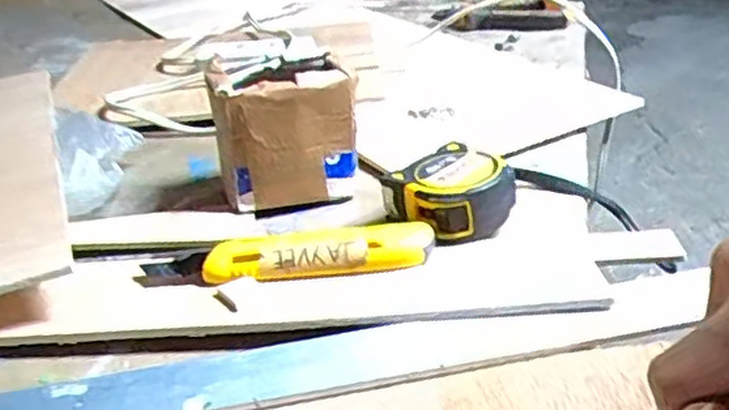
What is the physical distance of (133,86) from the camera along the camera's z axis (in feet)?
2.28

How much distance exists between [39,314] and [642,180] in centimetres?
201.8

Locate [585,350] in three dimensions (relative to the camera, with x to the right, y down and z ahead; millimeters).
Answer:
(104, 68, 362)

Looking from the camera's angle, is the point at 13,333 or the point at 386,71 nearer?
the point at 13,333

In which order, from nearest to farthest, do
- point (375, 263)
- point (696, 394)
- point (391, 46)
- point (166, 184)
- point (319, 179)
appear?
point (696, 394) < point (375, 263) < point (319, 179) < point (166, 184) < point (391, 46)

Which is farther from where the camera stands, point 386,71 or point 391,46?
point 391,46

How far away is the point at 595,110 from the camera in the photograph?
0.61 m

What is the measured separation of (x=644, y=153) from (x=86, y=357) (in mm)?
2094

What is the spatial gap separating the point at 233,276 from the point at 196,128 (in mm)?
255

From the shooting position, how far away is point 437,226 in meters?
0.45

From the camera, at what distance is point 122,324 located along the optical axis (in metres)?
0.39

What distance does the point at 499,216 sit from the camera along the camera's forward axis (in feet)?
1.49

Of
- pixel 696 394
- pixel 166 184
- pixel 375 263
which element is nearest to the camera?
pixel 696 394

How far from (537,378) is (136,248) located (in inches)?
10.09

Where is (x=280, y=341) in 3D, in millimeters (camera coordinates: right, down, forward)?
(-41, 67, 377)

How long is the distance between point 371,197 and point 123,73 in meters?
0.35

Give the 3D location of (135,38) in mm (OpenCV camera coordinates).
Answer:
(-273, -198, 918)

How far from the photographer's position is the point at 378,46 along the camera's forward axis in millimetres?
771

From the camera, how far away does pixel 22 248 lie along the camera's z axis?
411 millimetres

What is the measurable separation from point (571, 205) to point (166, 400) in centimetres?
29.1

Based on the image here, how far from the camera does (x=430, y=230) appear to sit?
1.447 ft

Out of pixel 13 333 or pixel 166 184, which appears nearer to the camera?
pixel 13 333

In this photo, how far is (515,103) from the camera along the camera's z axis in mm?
659
